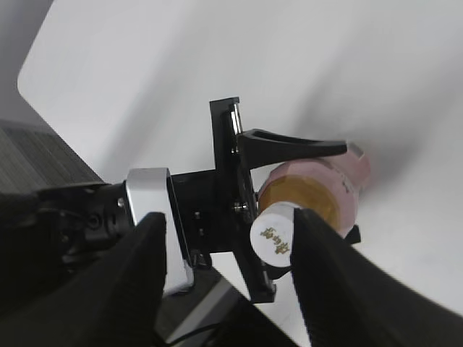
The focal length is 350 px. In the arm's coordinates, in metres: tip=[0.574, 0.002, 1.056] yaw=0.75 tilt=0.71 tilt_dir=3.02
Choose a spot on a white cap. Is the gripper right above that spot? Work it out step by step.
White cap: at (272, 228)
Where the gripper would land: (286, 222)
Offset right in the image ≈ -0.008 m
Offset up in the image ≈ -0.003 m
Image right, in the arm's axes = (cos(yaw), sin(yaw)) = (cos(0.75), sin(0.75)) = (0.732, 0.682)
Image up, in the arm's axes = (-sin(yaw), cos(yaw)) = (-0.682, 0.732)
Move = offset right · image right + offset up · image up = -0.008 · (0.732, 0.682) + (-0.003) · (-0.682, 0.732) = (-0.004, -0.008) m
Goal = tip + move = (0.574, 0.002) + (-0.004, -0.008) = (0.570, -0.006) m
Length of the move = √((-0.004)² + (-0.008)²) = 0.009 m
Lined up (within 0.02 m)? 0.009 < 0.02, so yes
